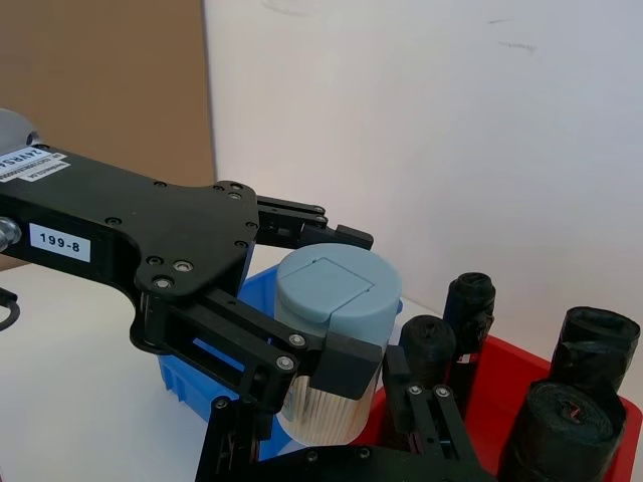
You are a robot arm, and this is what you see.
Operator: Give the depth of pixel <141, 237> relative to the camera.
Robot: 127 mm
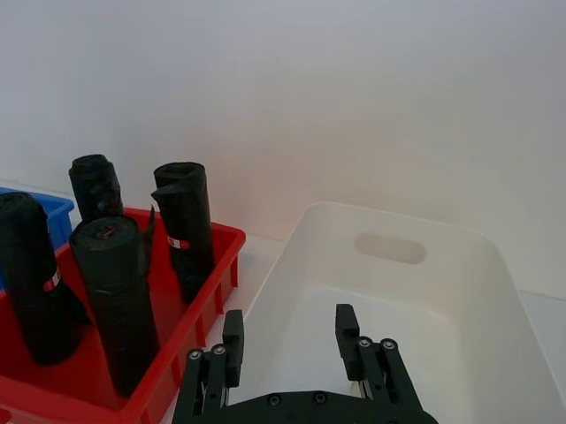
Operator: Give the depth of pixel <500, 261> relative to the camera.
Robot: 312 mm
